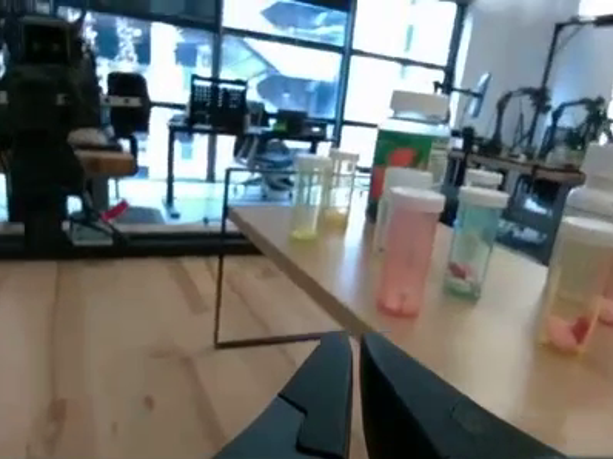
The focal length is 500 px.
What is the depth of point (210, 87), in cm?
404.1
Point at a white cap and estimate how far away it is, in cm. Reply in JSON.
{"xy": [592, 231], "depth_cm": 20.8}
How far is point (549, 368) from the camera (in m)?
0.22
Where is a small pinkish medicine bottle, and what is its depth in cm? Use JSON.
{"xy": [418, 202], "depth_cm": 23.1}
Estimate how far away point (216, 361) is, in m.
0.47
